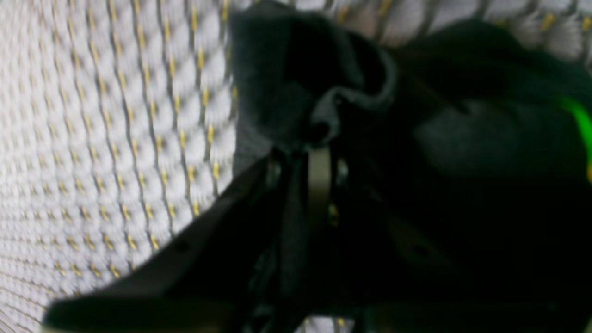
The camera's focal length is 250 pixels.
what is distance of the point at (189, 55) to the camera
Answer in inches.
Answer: 7.1 inches.
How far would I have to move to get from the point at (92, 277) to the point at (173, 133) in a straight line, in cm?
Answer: 18.0 centimetres.
